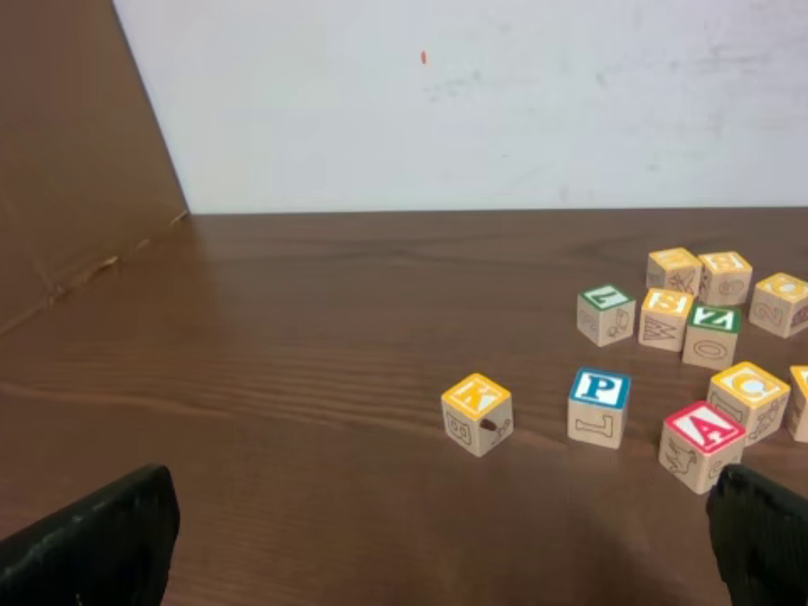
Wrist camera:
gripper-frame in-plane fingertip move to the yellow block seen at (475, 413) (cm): right by 2, down by 12
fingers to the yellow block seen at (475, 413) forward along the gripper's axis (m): 0.17
